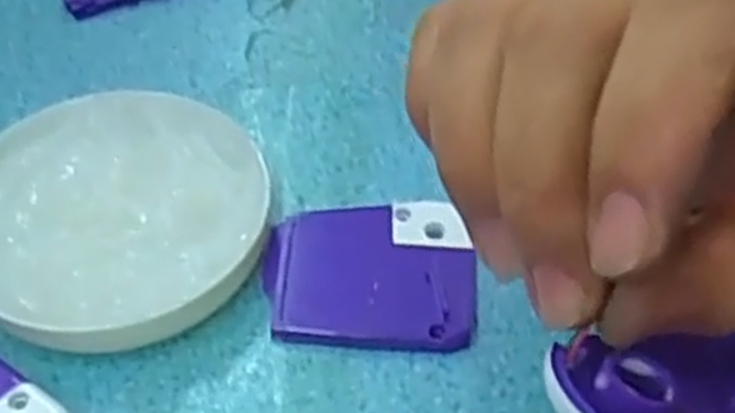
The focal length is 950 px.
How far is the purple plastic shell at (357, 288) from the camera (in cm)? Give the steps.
Edges: (264, 278), (477, 278)
Real size ≈ 6.2 cm
Size in pixels = 477 - 264 = 213 px
Depth = focal length × real size / size in pixels = 950 × 6.2 / 213 = 27.7 cm
